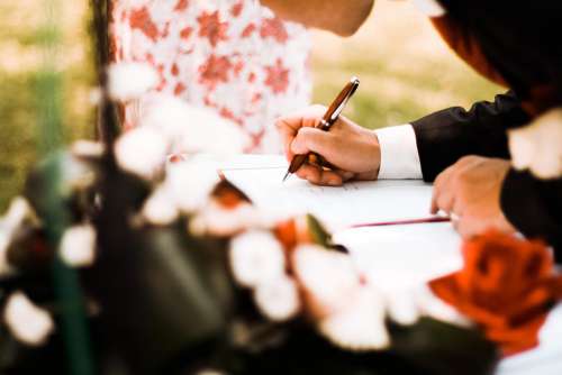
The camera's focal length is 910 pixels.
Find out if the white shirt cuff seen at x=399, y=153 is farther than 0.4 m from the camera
Yes.
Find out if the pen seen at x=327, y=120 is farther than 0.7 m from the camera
Yes.
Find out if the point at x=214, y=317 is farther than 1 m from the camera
No.
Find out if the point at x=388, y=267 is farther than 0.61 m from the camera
Yes.
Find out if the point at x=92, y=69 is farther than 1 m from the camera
No.
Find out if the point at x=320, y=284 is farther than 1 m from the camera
No.
